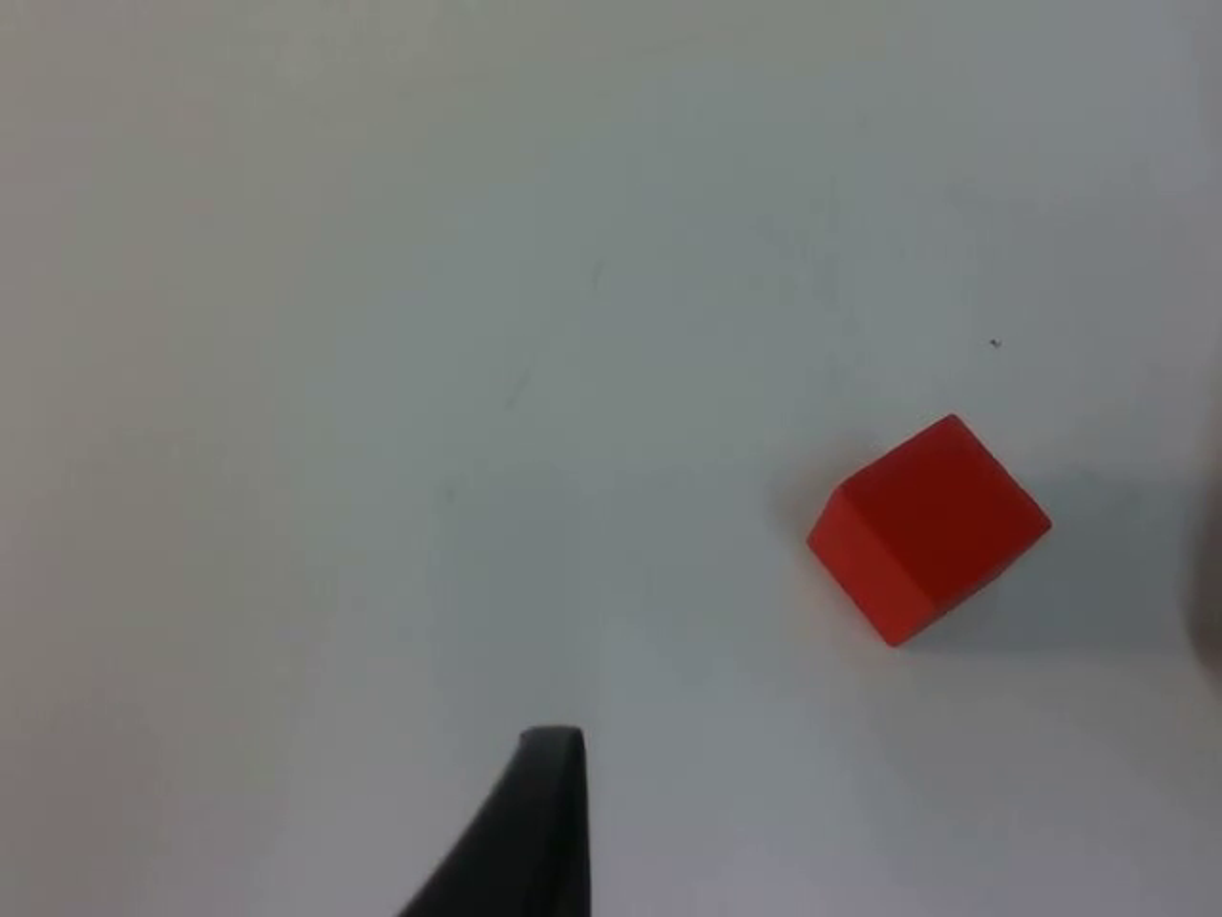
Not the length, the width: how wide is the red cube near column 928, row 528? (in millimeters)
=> 66 mm
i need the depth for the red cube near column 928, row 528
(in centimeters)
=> 36.3 cm
